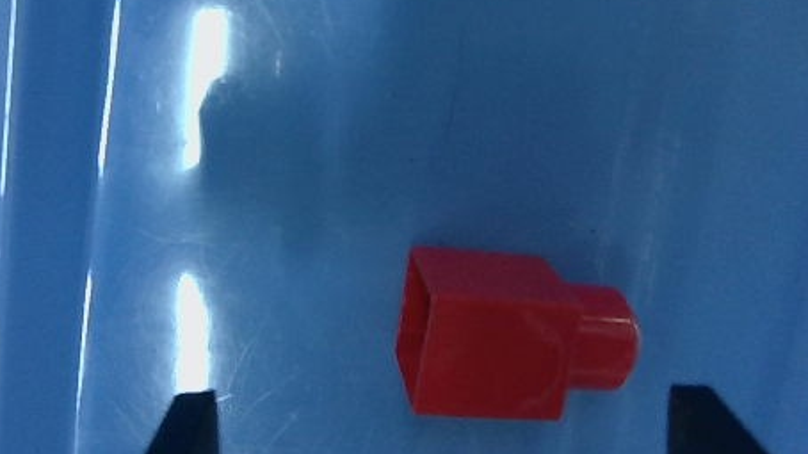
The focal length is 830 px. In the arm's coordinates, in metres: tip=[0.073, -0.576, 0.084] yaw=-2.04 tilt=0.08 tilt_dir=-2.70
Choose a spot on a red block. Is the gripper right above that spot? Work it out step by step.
Red block: pixel (499, 337)
Spot straight below the gripper: (408, 299)
Gap right in the image ~ 0.022 m
Gap up in the image ~ -0.006 m
Image right, in the arm's axes = (cos(yaw), sin(yaw)) = (cos(-2.04), sin(-2.04)) = (-0.452, -0.892)
Image up, in the arm's axes = (-sin(yaw), cos(yaw)) = (0.892, -0.452)
Move = gap right * image right + gap up * image up = 0.022 * (-0.452, -0.892) + (-0.006) * (0.892, -0.452) = (-0.015, -0.017) m
New position = tip + move = (0.073, -0.576) + (-0.015, -0.017) = (0.058, -0.593) m
Distance to move = sqrt((-0.015)**2 + (-0.017)**2) = 0.023 m
Lined up (within 0.02 m)? 0.023 >= 0.02, so no
